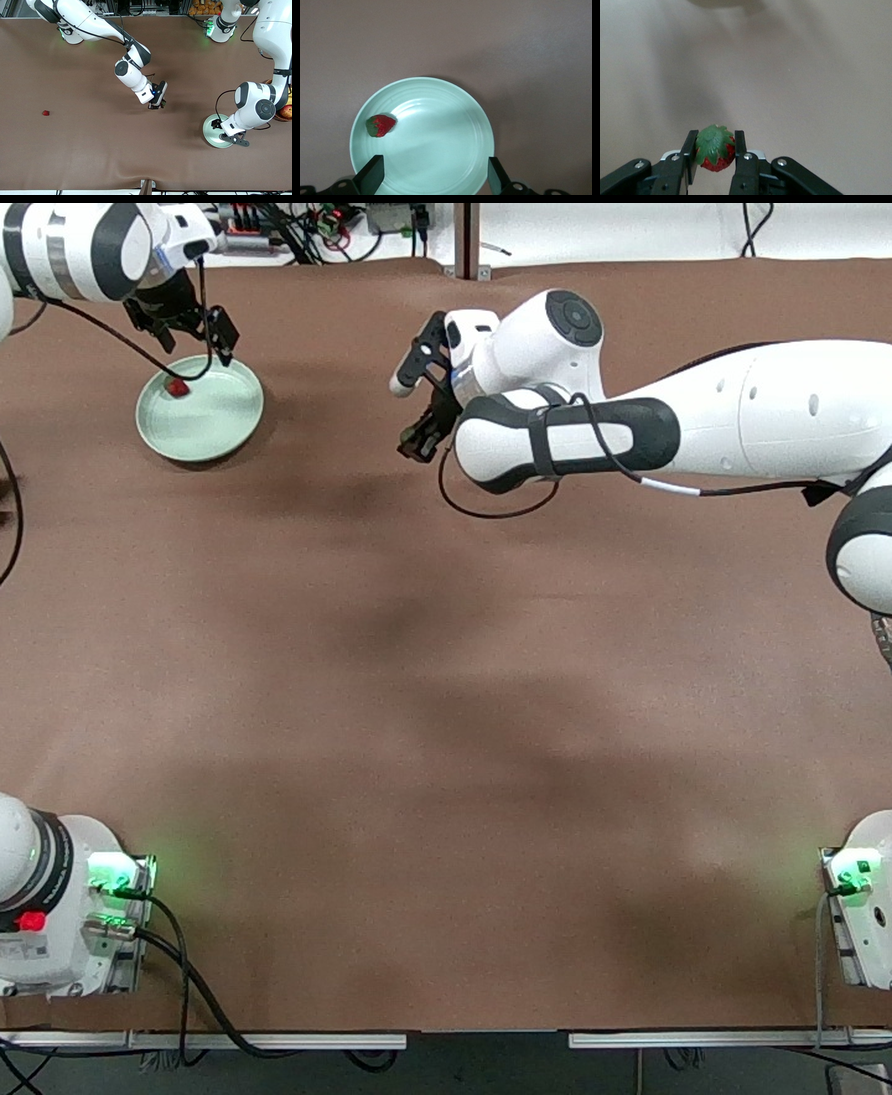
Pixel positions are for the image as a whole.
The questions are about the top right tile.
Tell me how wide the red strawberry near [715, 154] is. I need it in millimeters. 27 millimeters.
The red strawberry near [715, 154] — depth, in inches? 5.0 inches.
